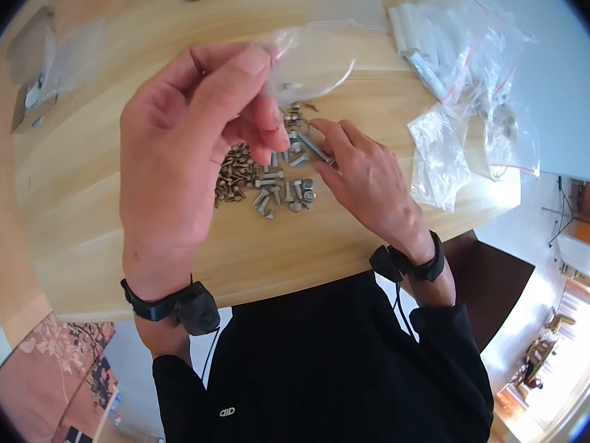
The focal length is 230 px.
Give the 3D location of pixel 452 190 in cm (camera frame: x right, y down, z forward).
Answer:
(26.3, -5.2, 30.9)

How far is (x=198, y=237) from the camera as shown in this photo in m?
0.132

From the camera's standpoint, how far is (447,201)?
31.3 cm

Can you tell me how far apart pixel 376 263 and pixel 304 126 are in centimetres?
19.8

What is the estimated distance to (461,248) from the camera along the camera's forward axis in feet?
2.340

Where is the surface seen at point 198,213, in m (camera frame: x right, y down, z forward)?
(-0.058, -0.005, 0.127)

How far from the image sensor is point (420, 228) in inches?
8.55

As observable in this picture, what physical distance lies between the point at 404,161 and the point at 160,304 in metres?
0.347

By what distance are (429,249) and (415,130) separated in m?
0.165

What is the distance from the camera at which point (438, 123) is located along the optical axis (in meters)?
0.273

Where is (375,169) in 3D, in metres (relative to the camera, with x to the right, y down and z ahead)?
(0.077, -0.049, 0.204)

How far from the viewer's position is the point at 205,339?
0.364m

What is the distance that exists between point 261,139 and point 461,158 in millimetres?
357

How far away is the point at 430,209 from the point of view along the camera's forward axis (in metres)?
0.314

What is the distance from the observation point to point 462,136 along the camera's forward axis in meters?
0.284

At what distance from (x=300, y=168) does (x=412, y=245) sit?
16.1cm

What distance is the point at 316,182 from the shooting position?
28.4 centimetres
